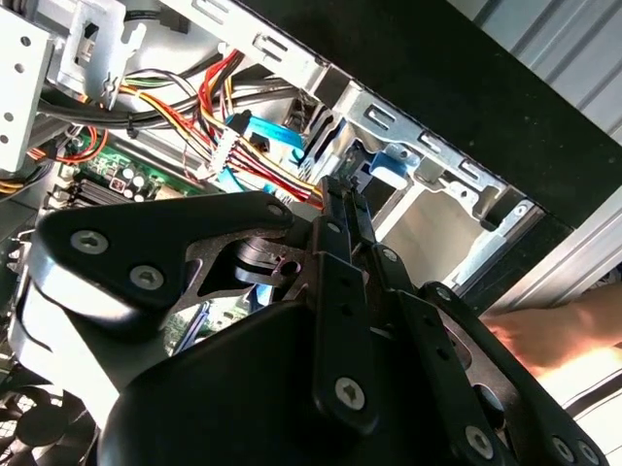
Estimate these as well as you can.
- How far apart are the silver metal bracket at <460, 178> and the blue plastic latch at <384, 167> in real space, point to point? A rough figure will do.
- 3 centimetres.
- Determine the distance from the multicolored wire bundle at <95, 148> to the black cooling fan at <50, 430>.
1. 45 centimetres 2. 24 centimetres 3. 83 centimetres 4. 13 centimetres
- 2
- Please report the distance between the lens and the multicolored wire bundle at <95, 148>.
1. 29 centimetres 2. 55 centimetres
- 1
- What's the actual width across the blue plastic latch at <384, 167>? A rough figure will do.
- 1 centimetre.
